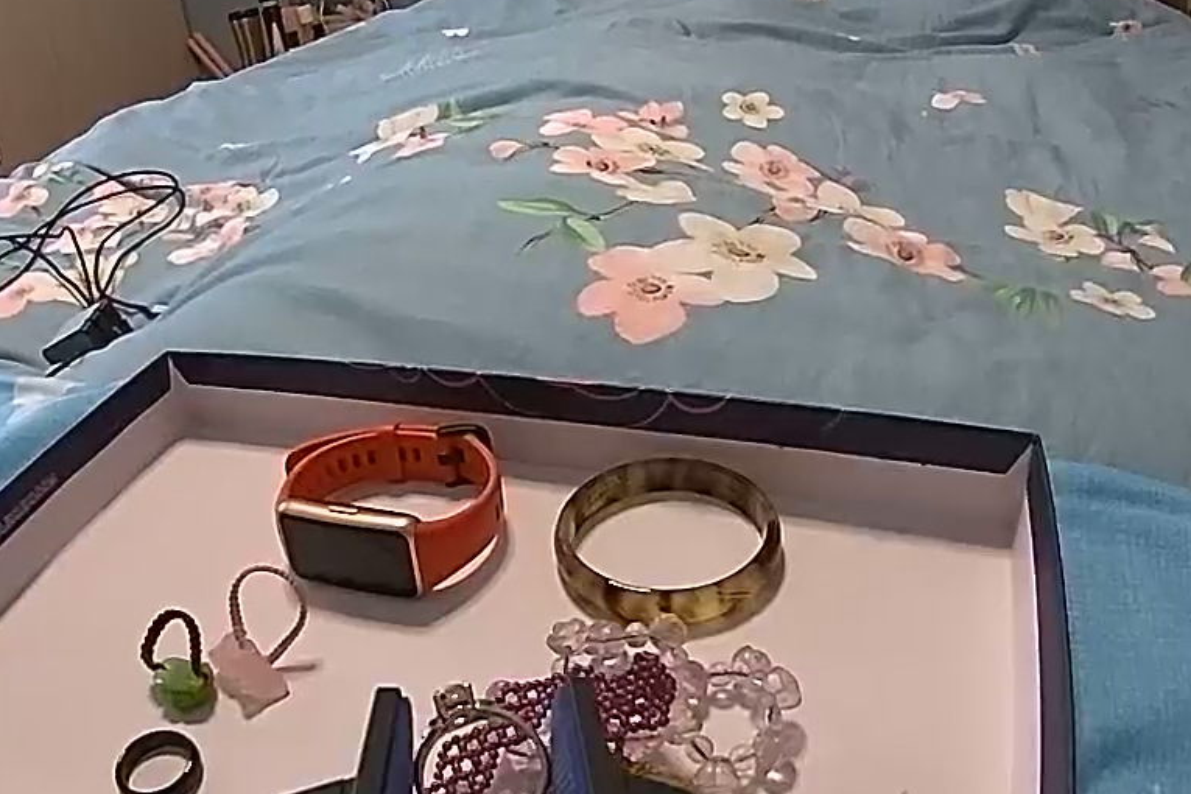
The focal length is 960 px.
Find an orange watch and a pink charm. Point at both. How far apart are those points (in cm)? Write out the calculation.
Orange watch: pixel (394, 519), depth ≈ 24.9 cm
Pink charm: pixel (248, 665), depth ≈ 23.8 cm
Difference in the image plane ≈ 5.3 cm
Depth difference = 24.9 - 23.8 = 1.1 cm
Straight-line distance = √(difference in the image plane² + depth difference²) = √(5.3² + 1.1²) = 5.4 cm
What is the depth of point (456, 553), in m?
0.259
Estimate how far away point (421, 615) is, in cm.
25.6
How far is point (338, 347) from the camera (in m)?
0.528
